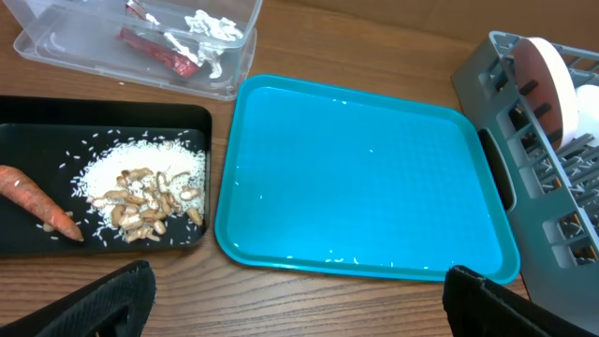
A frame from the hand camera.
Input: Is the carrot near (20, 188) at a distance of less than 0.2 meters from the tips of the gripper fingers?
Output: nope
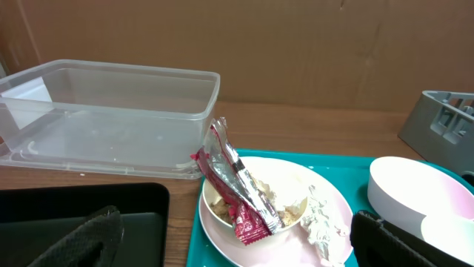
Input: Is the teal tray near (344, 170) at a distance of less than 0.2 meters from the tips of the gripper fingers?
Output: nope
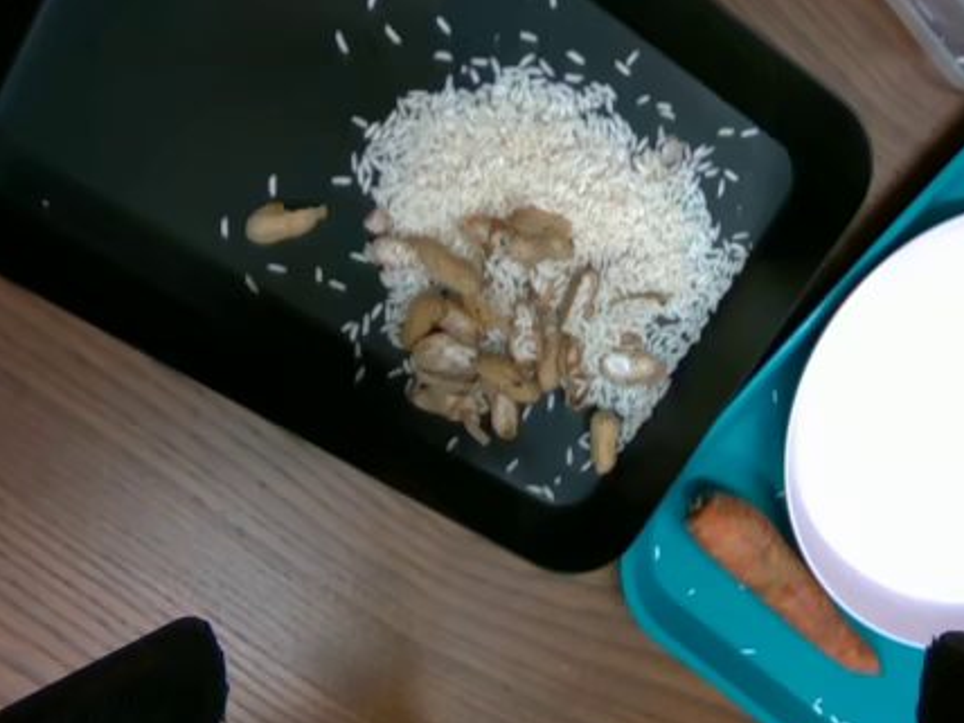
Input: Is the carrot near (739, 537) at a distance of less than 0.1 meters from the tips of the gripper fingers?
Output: nope
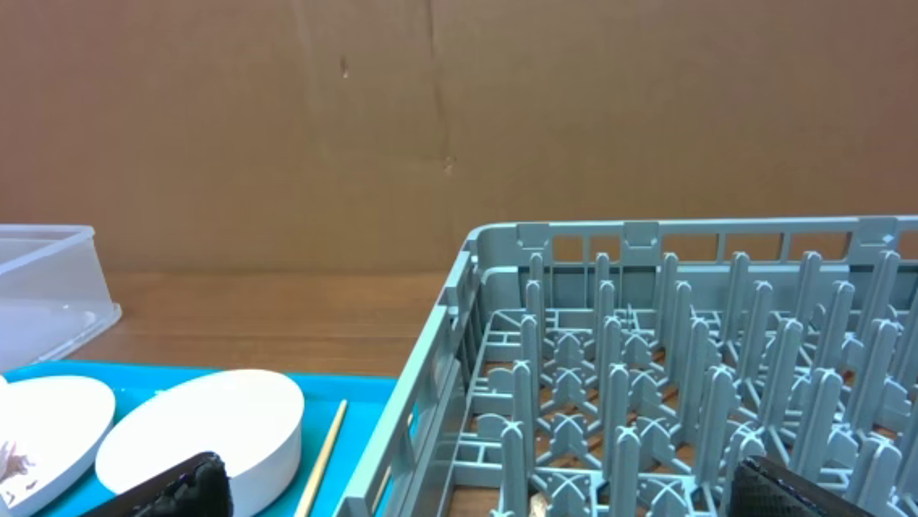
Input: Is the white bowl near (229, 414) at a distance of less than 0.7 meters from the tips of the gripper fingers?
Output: yep
